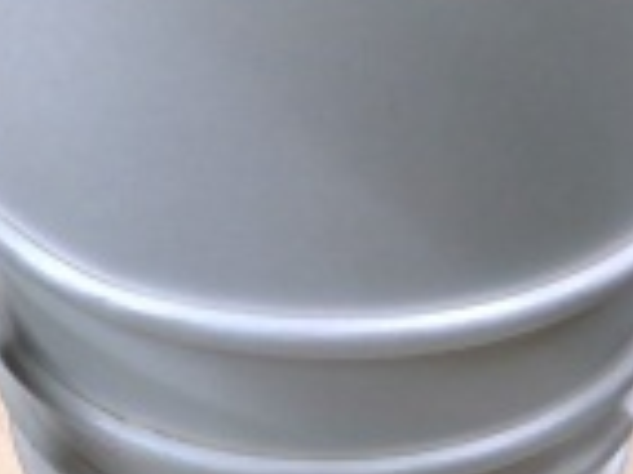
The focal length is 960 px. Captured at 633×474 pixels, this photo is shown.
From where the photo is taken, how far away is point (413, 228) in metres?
0.06

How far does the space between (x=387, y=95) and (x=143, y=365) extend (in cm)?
2.7

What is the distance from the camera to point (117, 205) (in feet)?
0.21

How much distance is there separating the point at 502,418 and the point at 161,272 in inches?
1.12

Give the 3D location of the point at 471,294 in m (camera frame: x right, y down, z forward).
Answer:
(0.010, 0.004, 0.065)

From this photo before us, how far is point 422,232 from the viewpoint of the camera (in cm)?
6.2

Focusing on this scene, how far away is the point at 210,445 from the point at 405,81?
0.03m

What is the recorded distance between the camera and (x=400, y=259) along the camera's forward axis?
0.06 meters

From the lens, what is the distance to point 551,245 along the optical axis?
6.6cm

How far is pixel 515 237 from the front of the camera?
6.4 cm

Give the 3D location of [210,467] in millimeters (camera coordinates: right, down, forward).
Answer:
(-8, 18, 73)

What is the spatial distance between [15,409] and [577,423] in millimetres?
48

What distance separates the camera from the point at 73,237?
6.6cm

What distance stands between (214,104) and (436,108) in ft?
0.04

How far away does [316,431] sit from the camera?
0.233 feet

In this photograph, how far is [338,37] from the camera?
0.06 metres

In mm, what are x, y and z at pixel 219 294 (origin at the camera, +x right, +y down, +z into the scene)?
(-7, 4, 64)

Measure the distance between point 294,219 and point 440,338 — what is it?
0.52 inches
